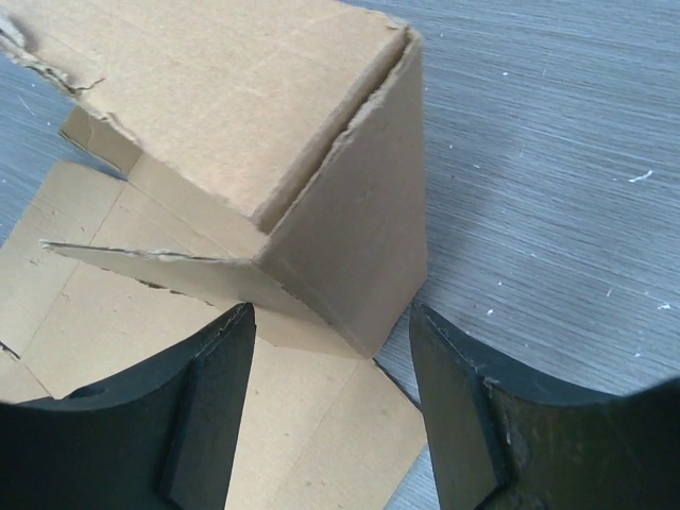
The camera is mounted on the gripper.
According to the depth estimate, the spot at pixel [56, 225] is 0.369 m from the camera.
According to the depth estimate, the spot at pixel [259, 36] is 0.100 m from the camera.
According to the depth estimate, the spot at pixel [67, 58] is 0.113 m from the camera.
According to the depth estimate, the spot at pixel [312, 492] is 0.256 m from the camera.
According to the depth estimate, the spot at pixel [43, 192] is 0.384 m from the camera.
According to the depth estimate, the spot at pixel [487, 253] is 0.249 m from the camera.
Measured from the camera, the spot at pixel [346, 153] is 0.094 m away.
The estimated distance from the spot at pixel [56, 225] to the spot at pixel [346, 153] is 0.372 m.
